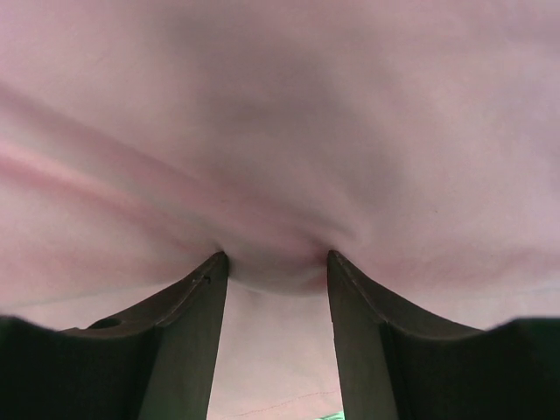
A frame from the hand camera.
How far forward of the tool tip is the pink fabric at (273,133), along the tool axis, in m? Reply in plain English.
The pink fabric at (273,133): 0.028 m.

